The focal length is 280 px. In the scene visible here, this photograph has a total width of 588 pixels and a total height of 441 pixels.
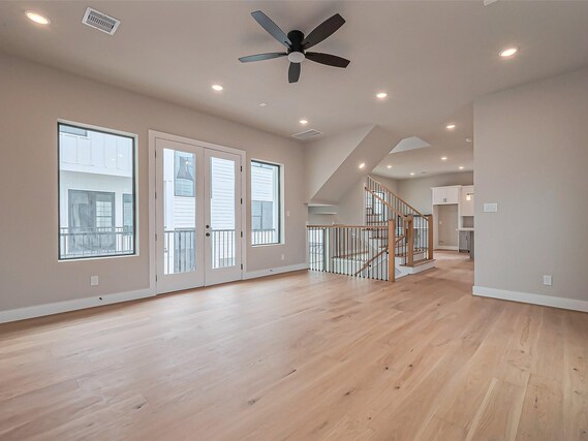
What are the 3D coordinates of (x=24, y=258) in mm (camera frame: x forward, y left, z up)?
(3245, 3156, -448)

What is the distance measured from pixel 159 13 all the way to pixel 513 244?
16.8 ft

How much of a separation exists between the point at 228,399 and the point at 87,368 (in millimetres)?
1280

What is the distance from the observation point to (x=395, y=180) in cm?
1260

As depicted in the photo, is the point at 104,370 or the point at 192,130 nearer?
the point at 104,370

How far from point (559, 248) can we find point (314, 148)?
465cm

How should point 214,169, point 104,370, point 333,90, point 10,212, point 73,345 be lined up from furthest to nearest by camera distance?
1. point 214,169
2. point 333,90
3. point 10,212
4. point 73,345
5. point 104,370

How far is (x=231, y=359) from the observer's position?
234 centimetres

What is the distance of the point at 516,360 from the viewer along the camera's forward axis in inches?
91.9

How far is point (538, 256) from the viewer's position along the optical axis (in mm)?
3883

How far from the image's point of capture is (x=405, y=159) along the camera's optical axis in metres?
8.68

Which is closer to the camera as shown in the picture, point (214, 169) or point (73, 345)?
point (73, 345)

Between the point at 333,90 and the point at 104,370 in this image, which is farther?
the point at 333,90

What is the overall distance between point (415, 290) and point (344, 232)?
2.27 m

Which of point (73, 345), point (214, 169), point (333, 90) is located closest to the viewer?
point (73, 345)

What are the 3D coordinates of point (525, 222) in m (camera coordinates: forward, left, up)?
(3.98, -3.21, -0.03)

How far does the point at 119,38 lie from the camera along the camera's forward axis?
113 inches

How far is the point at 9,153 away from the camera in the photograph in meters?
3.16

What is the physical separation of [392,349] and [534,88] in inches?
160

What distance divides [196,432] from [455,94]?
16.5 feet

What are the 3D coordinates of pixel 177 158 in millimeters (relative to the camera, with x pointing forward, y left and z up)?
(4624, 1930, 1023)

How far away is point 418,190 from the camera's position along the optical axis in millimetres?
12178

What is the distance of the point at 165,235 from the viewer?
177 inches
